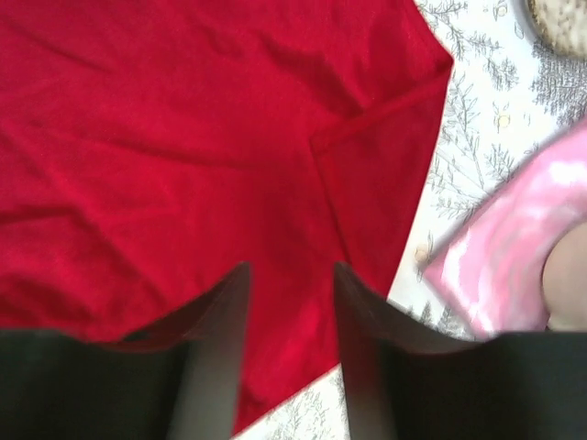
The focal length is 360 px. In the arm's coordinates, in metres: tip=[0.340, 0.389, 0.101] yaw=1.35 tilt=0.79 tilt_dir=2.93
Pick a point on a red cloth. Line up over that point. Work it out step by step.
Red cloth: at (186, 137)
Where the gripper would land: (293, 243)
Gap right in the picture ≈ -0.067 m
Gap up in the picture ≈ 0.067 m
Picture right, in the arm's axes = (cos(yaw), sin(yaw)) = (cos(1.35), sin(1.35)) = (0.219, 0.976)
Picture up, in the arm's axes = (-sin(yaw), cos(yaw)) = (-0.976, 0.219)
Move = gap right * picture right + gap up * picture up = -0.067 * (0.219, 0.976) + 0.067 * (-0.976, 0.219) = (-0.080, -0.051) m
New position = tip + move = (0.340, 0.389) + (-0.080, -0.051) = (0.260, 0.338) m
Length of the move = sqrt((-0.080)^2 + (-0.051)^2) = 0.095 m
Lined up already (within 0.02 m)? 0.095 >= 0.02, so no
